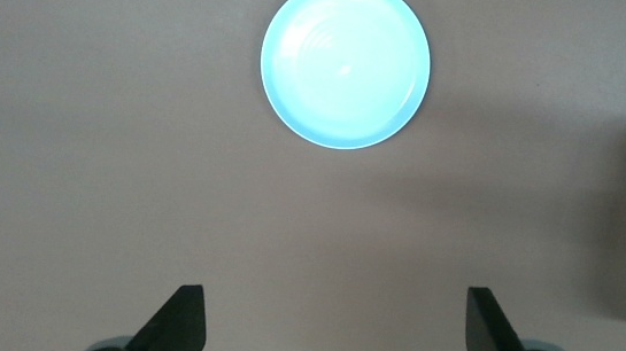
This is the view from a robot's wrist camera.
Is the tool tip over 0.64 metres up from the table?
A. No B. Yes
A

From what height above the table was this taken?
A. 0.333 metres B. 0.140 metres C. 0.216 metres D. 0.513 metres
D

